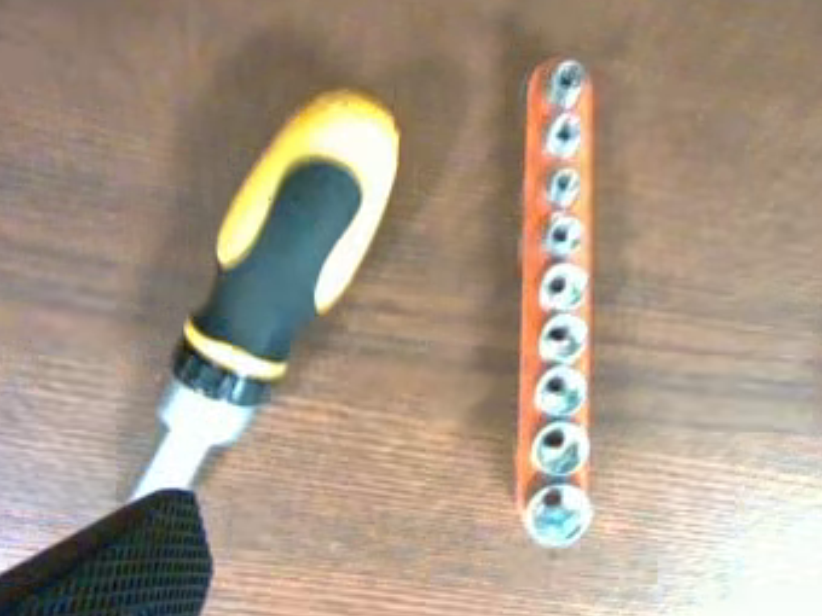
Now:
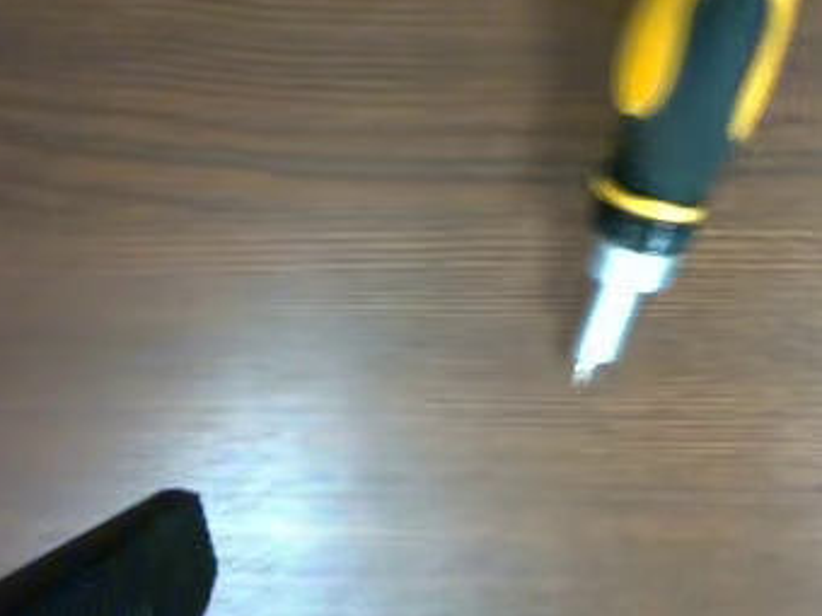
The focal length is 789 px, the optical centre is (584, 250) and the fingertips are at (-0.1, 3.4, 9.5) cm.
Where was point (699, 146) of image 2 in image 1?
[286, 306]
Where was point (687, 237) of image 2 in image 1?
[264, 392]
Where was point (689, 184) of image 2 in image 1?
[272, 340]
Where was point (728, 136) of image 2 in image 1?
[314, 303]
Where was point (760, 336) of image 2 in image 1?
[333, 518]
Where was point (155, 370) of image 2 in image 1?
out of view
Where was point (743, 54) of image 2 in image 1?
[334, 231]
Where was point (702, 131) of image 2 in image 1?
[289, 293]
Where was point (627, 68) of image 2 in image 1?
[231, 225]
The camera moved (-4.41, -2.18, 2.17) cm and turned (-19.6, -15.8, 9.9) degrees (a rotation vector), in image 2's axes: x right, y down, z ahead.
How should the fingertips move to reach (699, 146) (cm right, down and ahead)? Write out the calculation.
Same point in image 1: (286, 306)
Lens distortion: small
Corrected for the turn = (286, 306) rotated by (19.6, 15.8, -9.9) degrees = (503, 66)
Parallax in x = 503 - 699 = -196 px
Pixels from centre = 503 - 584 = -81 px
Depth = (focal length × move right - pixels from centre × move ahead) / parallax = (789 × (-4.41) - (-81) × 2.17) / (-196) = (-3479.49 - (-175.77)) / (-196) = -3303.72 / (-196) = 16.9 cm
Right of the camera = (x - centre x) × depth / focal length = (699 - 584) × 16.9 / 789 = 2.5 cm
Down from the camera = (y - centre y) × depth / focal length = (146 - 250) × 16.9 / 789 = -2.2 cm
Offset = (right, down, depth) - fingertips = (2.5, -2.2, 16.9) - (-0.1, 3.4, 9.5) = (2.6, -5.6, 7.4) cm
Between the fingers? no
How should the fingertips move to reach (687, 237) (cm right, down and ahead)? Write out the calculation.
Same point in image 1: (264, 392)
Lens distortion: small
Corrected for the turn = (264, 392) rotated by (19.6, 15.8, -9.9) degrees = (504, 150)
Parallax in x = 504 - 687 = -183 px
Pixels from centre = 504 - 584 = -80 px
Depth = (focal length × move right - pixels from centre × move ahead) / parallax = (789 × (-4.41) - (-80) × 2.17) / (-183) = (-3479.49 - (-173.6)) / (-183) = -3305.89 / (-183) = 18.1 cm
Right of the camera = (x - centre x) × depth / focal length = (687 - 584) × 18.1 / 789 = 2.4 cm
Down from the camera = (y - centre y) × depth / focal length = (237 - 250) × 18.1 / 789 = -0.3 cm
Offset = (right, down, depth) - fingertips = (2.4, -0.3, 18.1) - (-0.1, 3.4, 9.5) = (2.5, -3.7, 8.6) cm
Between the fingers? no
